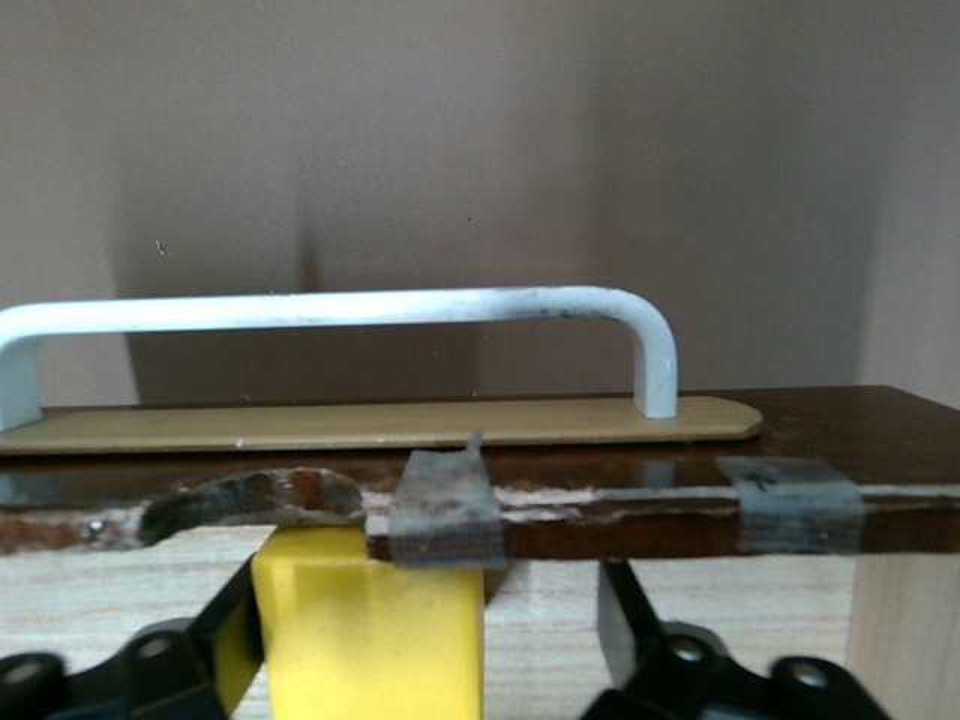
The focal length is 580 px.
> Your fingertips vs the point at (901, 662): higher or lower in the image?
In the image, the fingertips appear higher than the point at (901, 662).
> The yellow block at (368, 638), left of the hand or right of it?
That's left.
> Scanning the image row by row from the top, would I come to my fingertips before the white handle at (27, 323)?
No.
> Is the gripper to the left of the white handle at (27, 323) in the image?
No
